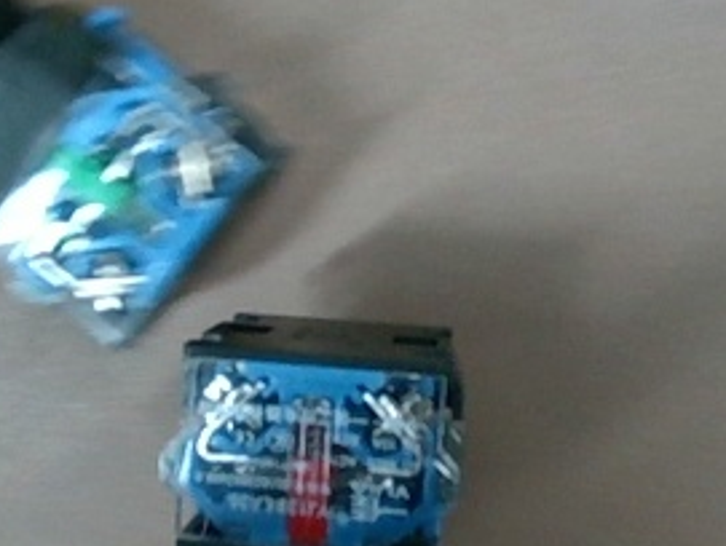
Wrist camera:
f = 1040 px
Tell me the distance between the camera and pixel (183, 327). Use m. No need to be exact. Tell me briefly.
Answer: Maybe 0.17 m.
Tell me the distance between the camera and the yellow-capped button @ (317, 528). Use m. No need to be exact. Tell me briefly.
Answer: Maybe 0.12 m.
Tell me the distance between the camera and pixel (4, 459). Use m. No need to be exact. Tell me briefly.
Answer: Maybe 0.18 m.
